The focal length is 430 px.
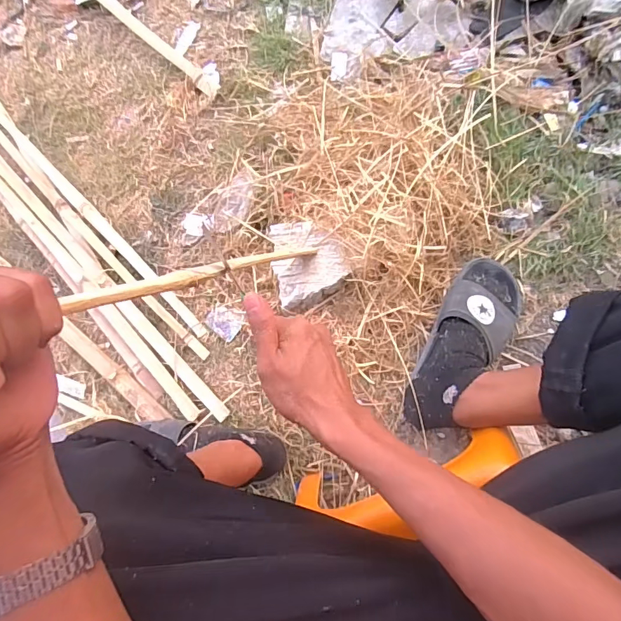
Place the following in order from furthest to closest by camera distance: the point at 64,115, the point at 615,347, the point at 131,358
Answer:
the point at 64,115, the point at 131,358, the point at 615,347

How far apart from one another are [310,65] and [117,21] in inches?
16.21

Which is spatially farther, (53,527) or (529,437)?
(529,437)

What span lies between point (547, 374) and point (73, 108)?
92.0cm

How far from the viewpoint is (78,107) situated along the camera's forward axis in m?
0.824

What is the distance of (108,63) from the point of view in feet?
2.764

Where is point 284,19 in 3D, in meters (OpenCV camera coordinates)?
(-0.047, -0.529, 0.778)

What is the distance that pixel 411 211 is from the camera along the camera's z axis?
1.965ft

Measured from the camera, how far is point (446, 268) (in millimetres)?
655

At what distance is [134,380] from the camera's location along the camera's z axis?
0.730 meters

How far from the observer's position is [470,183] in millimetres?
646

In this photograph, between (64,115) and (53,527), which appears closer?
(53,527)

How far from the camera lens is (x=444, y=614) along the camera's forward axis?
0.291 metres

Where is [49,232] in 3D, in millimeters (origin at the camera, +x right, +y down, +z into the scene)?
(-480, -144, 786)

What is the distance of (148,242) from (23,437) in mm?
621

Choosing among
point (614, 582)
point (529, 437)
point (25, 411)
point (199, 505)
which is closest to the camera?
point (25, 411)

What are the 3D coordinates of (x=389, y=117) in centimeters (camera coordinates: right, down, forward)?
(12.3, -30.1, 66.8)

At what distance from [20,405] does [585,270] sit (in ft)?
2.249

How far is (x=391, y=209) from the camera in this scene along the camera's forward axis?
59.8 cm

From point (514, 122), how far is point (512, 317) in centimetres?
30.4

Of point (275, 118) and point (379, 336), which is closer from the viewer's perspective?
point (379, 336)

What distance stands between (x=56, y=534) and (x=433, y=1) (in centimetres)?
87.7

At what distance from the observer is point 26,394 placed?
0.193 meters
